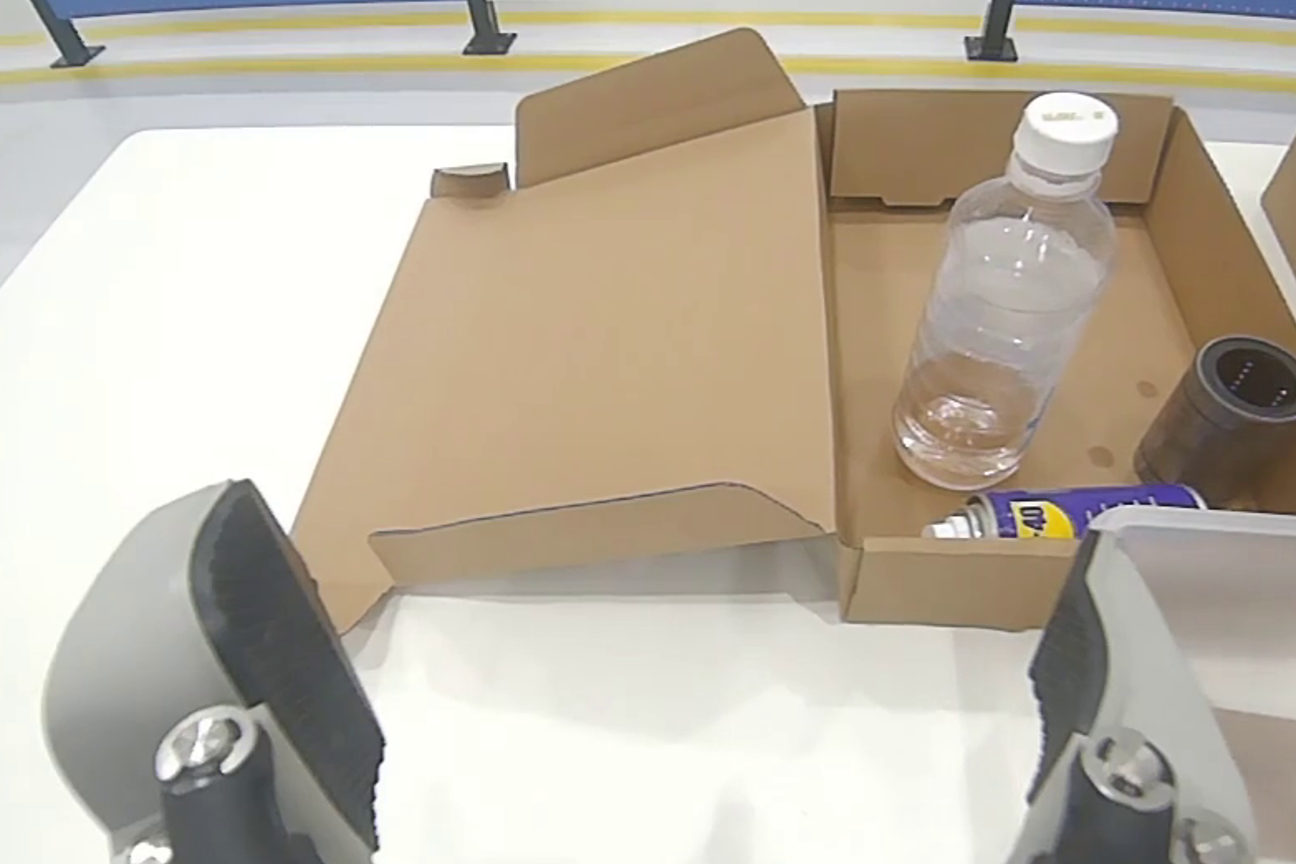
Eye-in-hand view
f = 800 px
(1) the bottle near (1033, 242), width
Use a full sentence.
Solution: The bottle near (1033, 242) is approximately 5.8 cm in width.
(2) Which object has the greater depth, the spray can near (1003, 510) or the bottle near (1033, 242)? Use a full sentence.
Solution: As for the spray can near (1003, 510) and the bottle near (1033, 242), the farther away is the spray can.
